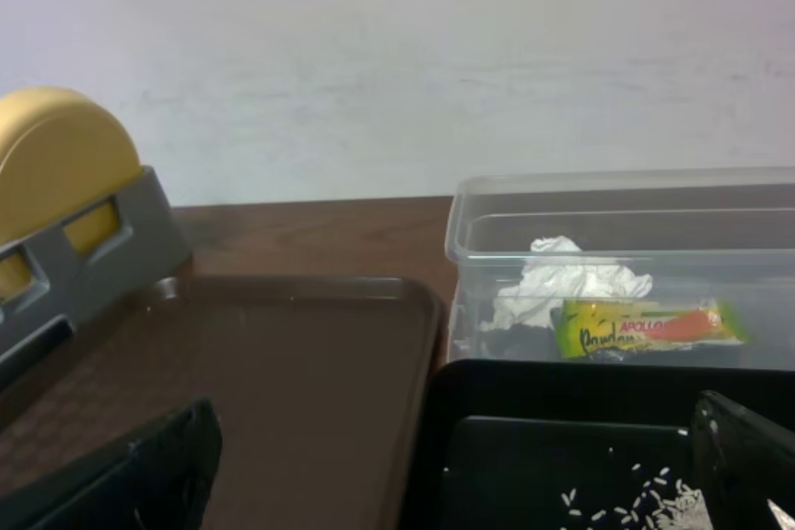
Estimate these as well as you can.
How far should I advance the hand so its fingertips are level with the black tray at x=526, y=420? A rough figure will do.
Estimated 16 centimeters.
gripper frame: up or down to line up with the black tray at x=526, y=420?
Shift down.
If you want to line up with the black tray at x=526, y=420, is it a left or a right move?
Going by the photo, right.
